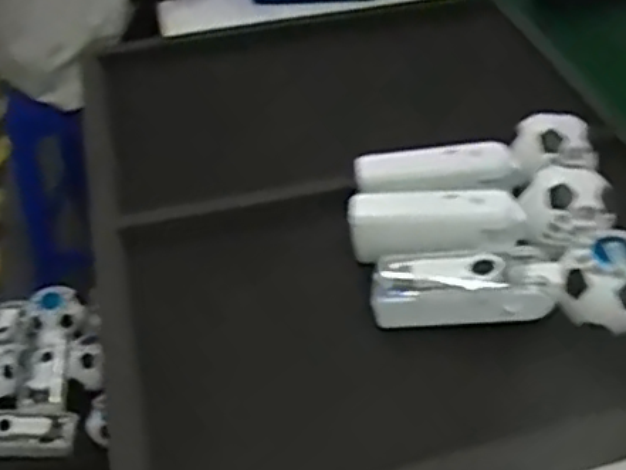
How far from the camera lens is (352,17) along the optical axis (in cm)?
81.4

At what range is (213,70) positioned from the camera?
74.0cm

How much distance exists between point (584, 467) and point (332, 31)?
517 millimetres

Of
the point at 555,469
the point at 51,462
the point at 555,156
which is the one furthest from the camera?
the point at 51,462

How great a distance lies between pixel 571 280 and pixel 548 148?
131 millimetres

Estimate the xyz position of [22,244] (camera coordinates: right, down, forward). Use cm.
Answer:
(-61.2, 2.5, 176.5)

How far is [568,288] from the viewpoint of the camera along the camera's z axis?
0.466 m

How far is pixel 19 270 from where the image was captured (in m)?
1.771

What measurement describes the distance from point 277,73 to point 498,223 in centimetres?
31.1

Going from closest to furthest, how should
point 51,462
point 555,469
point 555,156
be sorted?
point 555,469 < point 555,156 < point 51,462

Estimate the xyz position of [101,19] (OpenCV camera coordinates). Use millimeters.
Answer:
(-352, -361, 1428)

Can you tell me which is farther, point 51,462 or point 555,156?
point 51,462

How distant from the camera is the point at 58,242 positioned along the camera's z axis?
5.605 feet

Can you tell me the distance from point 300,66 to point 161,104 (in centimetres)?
14.5

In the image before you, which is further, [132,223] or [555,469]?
[132,223]

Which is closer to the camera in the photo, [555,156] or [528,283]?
[528,283]

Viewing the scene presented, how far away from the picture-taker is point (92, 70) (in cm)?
68.7

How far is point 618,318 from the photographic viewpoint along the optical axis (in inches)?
17.86

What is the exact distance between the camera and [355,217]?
21.03 inches

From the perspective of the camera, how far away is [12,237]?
178.6cm

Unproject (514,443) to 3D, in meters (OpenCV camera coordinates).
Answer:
(0.109, 0.112, 0.413)

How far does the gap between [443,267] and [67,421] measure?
0.543 metres
